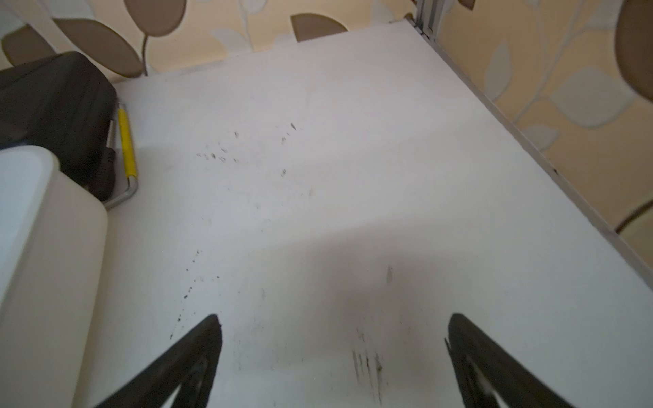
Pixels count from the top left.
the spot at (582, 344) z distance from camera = 14.5 centimetres
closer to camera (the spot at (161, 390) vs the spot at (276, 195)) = the spot at (161, 390)
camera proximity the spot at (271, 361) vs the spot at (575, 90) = the spot at (271, 361)
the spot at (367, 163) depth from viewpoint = 23.8 centimetres
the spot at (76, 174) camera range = 23.7 centimetres
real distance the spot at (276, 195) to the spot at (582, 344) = 24.6 centimetres
